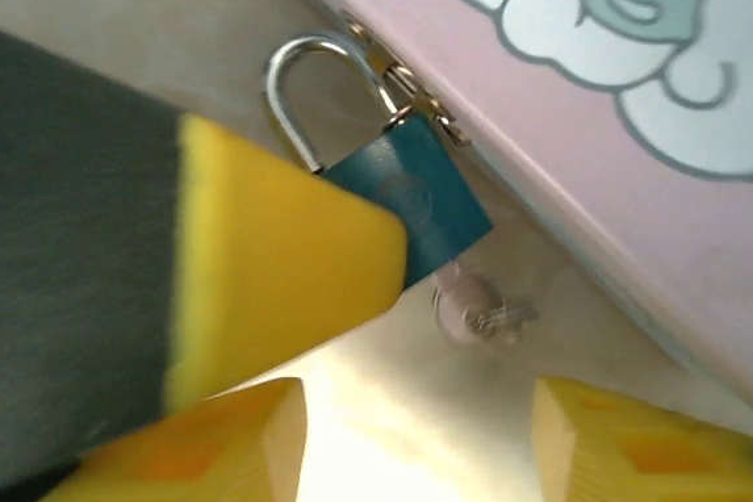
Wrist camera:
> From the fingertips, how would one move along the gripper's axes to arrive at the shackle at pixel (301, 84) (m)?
left: 0.033; up: 0.040; forward: 0.079
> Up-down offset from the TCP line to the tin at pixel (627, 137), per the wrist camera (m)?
up: 0.055
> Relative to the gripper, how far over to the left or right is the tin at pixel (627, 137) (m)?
right: 0.023
